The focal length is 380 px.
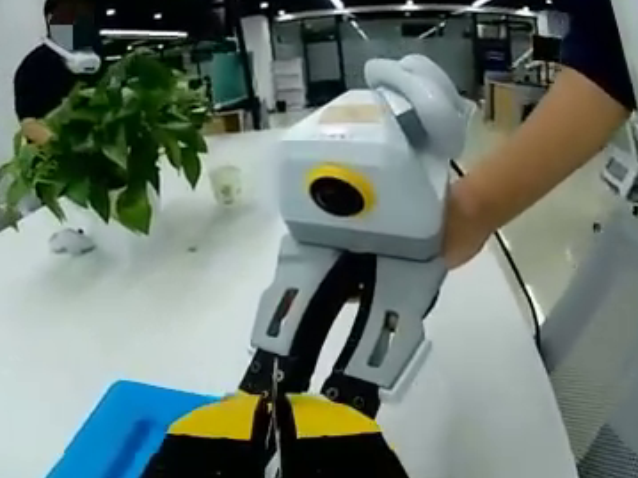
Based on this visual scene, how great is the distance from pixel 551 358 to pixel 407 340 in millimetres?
290

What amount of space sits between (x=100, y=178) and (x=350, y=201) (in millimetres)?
471

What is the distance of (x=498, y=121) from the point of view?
4.633 meters

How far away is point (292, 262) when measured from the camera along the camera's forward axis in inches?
7.50

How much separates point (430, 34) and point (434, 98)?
6.077 meters

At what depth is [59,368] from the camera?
0.341m

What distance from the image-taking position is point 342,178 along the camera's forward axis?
139 mm

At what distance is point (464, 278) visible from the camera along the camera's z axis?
0.473 m

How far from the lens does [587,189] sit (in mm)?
2832

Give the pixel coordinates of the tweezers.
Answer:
[276, 414]

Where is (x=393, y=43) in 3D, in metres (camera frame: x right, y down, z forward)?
(1.249, -3.016, 5.216)

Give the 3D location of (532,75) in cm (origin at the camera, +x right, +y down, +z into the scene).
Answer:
(316.3, -228.1, 440.5)

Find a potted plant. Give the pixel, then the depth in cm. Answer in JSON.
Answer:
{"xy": [107, 139], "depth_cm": 44.7}

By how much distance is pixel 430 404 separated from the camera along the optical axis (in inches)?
11.77

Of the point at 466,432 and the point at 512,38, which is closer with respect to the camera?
the point at 466,432

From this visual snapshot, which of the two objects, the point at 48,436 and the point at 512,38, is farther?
the point at 512,38

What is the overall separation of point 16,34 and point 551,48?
5612 mm

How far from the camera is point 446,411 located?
290mm
